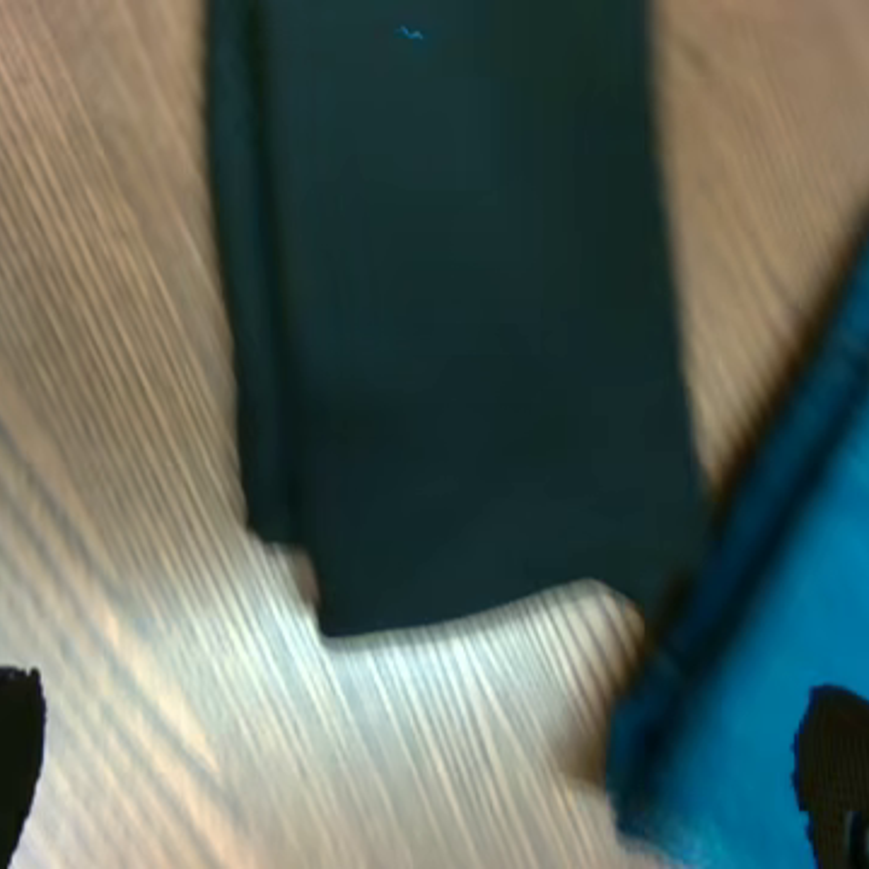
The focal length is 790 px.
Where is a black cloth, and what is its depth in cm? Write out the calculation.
Pixel: (469, 462)
Endpoints: (233, 323), (668, 279)
Apparent size = √((668 − 233)² + (323 − 279)²) = 437 px
Real size ≈ 14.3 cm
Distance from the camera = focal length × real size / apparent size = 790 × 14.3 / 437 = 25.9 cm
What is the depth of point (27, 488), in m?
0.240
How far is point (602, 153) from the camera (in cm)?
26.3
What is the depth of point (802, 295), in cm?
32.7
